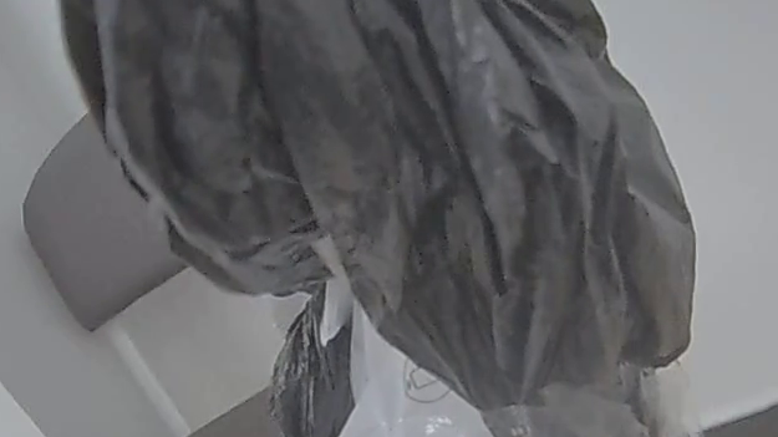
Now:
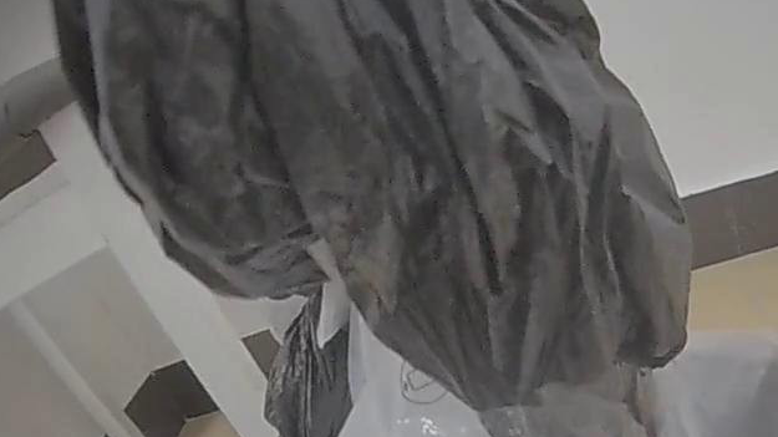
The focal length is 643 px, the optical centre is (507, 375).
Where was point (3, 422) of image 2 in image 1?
out of view
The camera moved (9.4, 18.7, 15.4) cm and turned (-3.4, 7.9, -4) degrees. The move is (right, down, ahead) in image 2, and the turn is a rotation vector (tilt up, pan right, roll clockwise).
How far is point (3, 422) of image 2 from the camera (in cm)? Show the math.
Match in image 1: out of view, so can't triangulate
Estimated depth ≈ 60.2 cm
